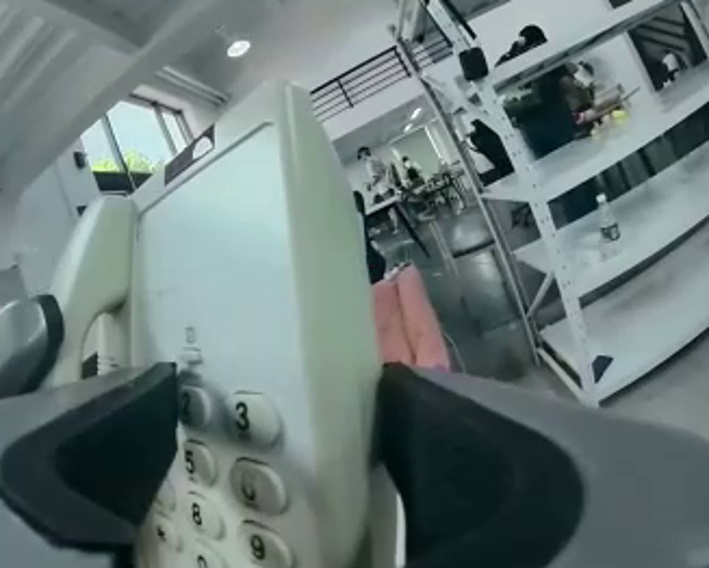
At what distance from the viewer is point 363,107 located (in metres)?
6.388

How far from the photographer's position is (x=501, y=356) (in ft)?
6.168

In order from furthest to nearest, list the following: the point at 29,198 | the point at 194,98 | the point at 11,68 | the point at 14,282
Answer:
1. the point at 194,98
2. the point at 29,198
3. the point at 14,282
4. the point at 11,68

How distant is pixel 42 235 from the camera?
2.097 meters

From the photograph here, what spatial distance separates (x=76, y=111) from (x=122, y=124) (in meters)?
3.320

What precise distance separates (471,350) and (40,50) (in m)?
3.072

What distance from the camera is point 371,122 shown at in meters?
6.493

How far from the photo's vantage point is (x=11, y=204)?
180.7cm

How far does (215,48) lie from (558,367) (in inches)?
293.61

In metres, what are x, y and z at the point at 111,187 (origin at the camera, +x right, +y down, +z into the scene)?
(-3.196, -1.171, 3.414)

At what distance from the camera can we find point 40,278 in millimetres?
2012

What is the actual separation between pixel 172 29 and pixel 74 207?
7.687 feet

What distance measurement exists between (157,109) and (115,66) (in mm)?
4609

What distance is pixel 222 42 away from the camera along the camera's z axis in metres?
5.189

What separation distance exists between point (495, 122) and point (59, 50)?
2373 mm

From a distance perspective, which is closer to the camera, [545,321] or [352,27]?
[545,321]

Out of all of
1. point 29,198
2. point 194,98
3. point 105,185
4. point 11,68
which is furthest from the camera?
point 194,98

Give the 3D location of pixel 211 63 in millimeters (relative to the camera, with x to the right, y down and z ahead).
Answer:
(-2931, -4673, 5453)

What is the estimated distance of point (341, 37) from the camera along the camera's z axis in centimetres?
564.8

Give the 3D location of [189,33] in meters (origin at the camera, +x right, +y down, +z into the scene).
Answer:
(-0.936, -1.480, 1.399)

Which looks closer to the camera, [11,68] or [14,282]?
[11,68]

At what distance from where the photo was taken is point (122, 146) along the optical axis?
149.62 inches

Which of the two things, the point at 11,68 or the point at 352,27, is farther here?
the point at 352,27
